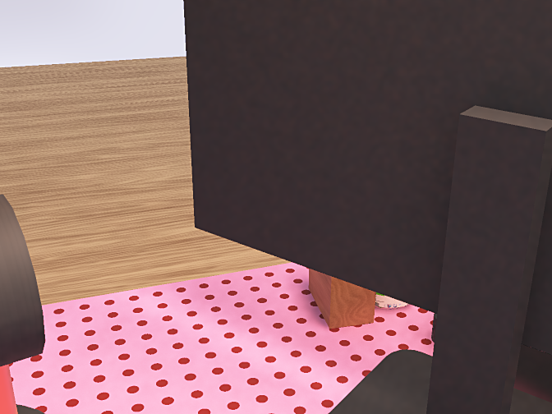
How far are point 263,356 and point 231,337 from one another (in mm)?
46

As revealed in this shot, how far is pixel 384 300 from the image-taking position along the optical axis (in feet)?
2.43

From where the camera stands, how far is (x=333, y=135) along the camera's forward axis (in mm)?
539

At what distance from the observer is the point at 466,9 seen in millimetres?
445

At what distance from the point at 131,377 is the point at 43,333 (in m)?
0.22

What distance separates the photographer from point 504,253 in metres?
0.45

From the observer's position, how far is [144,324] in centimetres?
72.9

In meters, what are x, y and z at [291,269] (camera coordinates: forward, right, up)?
(0.834, 0.018, -0.073)

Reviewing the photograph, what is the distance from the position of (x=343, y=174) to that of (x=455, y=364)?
16.3cm

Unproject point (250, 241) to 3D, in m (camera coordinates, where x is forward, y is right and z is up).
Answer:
(0.632, -0.022, -0.030)

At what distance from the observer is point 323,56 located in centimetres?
52.2

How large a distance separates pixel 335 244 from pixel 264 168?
87 mm

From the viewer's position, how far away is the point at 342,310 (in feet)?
2.34

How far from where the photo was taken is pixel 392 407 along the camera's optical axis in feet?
1.96

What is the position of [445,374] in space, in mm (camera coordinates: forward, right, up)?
(515, 124, -122)

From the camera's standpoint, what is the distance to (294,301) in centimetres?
76.9

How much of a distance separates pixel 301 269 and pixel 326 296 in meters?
0.12

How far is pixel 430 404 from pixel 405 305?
9.08 inches
